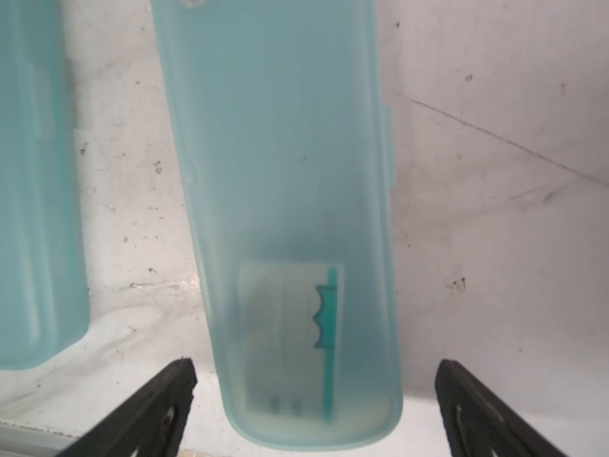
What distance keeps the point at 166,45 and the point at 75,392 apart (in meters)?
0.167

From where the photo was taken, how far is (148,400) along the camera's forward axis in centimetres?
7.6

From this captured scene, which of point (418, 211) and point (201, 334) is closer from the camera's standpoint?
point (418, 211)

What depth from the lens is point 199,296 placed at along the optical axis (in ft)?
0.397

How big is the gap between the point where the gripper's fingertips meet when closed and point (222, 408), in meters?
0.066

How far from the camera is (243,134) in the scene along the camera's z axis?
0.342 feet

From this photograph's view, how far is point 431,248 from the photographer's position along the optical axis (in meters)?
0.102

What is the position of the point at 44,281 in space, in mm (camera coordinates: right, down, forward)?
(-111, 21, 115)

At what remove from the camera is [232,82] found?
0.102 metres

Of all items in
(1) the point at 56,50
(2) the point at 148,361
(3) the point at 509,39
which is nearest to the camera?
(3) the point at 509,39

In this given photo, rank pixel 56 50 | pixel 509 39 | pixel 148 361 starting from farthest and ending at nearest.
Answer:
pixel 148 361 → pixel 56 50 → pixel 509 39

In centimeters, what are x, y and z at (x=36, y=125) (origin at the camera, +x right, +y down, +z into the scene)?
(-10.4, -3.7, 10.5)

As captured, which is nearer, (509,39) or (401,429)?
(509,39)

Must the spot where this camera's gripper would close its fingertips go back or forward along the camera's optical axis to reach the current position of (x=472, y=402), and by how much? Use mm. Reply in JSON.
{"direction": "back", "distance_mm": 21}

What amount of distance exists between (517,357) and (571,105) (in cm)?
9.4

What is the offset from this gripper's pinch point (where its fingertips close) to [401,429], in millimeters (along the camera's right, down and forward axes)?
(39, 36, 21)

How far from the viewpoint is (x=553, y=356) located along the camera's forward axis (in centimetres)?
10.1

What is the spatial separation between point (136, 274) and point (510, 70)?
0.570 feet

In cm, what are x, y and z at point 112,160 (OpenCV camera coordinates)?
(-8.4, -2.8, 11.8)

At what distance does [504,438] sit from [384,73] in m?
0.112

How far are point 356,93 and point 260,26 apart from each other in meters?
0.043

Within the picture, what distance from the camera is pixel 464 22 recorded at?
0.089 m

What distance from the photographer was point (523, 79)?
3.48 inches

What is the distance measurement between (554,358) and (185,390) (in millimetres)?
146

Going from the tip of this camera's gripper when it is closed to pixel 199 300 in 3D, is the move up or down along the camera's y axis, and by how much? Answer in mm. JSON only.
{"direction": "up", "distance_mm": 20}

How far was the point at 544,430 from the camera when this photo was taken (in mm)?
106
